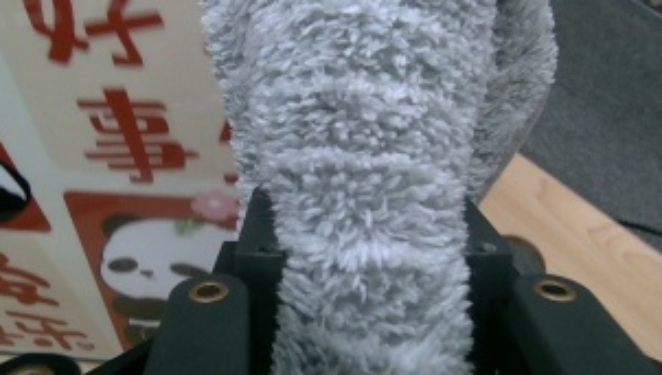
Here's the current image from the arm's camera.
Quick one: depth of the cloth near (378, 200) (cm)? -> Approx. 7.3 centimeters
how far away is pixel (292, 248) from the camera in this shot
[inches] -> Approx. 3.0 inches
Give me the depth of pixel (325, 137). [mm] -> Approx. 74 millimeters
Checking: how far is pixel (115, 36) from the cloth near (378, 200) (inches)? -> Approx. 4.9 inches
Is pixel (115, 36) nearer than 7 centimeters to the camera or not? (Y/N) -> N
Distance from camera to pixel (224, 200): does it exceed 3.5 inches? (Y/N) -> Y
